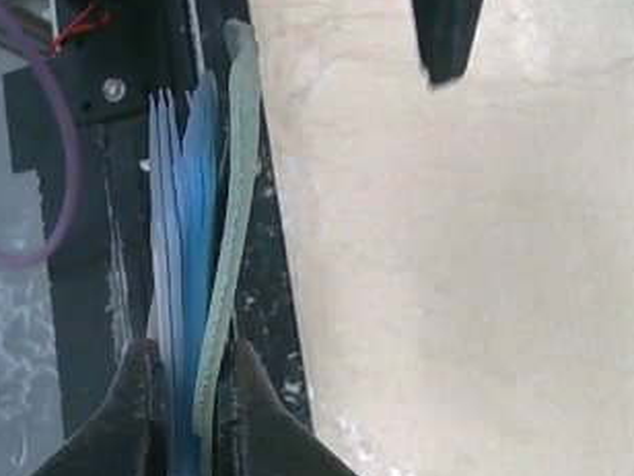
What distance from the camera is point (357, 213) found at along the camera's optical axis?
43.4 cm

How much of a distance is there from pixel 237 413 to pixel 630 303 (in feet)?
1.082

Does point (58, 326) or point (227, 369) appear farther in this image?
point (58, 326)

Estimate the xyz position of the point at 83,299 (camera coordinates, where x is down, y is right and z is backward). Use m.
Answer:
(0.036, -0.138, -0.465)

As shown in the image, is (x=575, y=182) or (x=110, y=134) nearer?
(x=575, y=182)

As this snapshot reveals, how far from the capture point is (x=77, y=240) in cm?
47.0

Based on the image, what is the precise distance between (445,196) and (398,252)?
3.7 centimetres

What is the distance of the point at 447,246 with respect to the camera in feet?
1.377

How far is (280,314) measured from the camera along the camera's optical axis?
1.449 ft

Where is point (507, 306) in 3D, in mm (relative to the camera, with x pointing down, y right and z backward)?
(33, 91, -409)

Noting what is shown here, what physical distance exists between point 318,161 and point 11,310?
0.689 feet

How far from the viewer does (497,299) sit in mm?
410

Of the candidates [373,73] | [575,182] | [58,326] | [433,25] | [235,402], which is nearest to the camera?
[235,402]

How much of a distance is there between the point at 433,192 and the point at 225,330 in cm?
31.3

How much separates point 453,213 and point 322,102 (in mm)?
93

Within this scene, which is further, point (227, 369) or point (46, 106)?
point (46, 106)

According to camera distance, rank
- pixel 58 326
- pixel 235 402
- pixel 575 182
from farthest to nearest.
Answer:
pixel 58 326
pixel 575 182
pixel 235 402

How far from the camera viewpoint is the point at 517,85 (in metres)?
0.419

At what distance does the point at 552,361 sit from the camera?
15.77 inches

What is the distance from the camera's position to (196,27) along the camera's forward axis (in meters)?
0.470

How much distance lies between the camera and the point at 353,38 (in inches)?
17.51

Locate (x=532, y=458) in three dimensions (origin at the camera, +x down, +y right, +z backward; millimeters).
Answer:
(105, 101, -399)

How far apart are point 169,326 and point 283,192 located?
325mm
